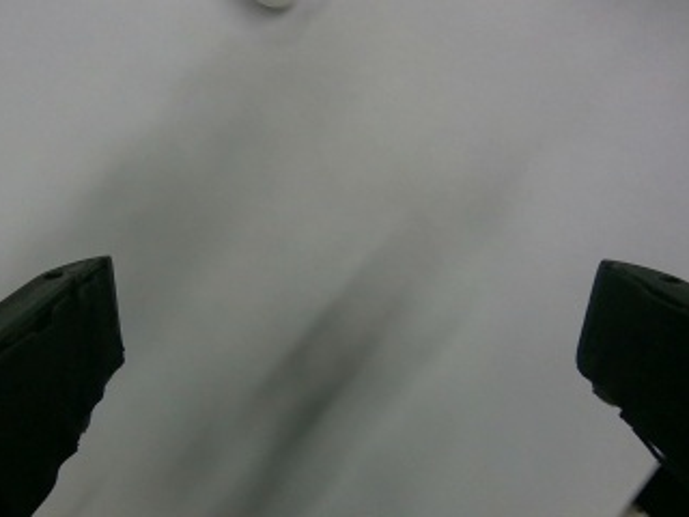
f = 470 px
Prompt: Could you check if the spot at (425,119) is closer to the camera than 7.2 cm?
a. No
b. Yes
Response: a

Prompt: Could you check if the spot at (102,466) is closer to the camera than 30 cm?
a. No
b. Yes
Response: b

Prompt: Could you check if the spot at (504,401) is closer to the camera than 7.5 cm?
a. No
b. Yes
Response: a

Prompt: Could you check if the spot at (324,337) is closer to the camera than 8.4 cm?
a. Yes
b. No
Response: b

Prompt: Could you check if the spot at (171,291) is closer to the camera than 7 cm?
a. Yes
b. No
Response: b

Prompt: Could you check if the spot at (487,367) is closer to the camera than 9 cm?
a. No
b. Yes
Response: a

